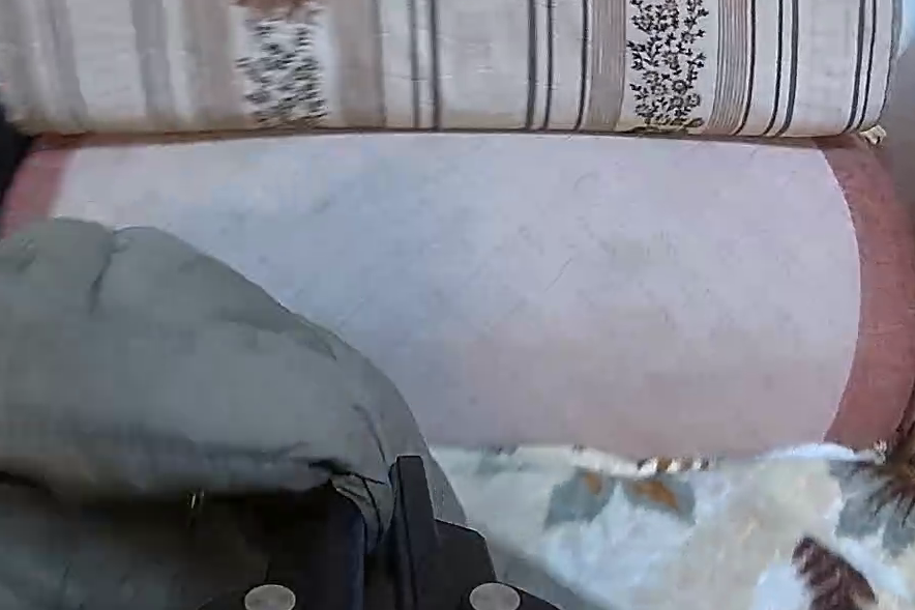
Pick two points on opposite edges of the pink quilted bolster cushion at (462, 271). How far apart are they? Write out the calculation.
Real size ≈ 22.0 cm
Edge pixels: (459, 444), (466, 134)
Size in pixels = sqrt((466 - 459)^2 + (444 - 134)^2) = 310 px
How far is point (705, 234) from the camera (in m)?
0.39
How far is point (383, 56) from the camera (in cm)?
41.0
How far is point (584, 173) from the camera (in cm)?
41.6
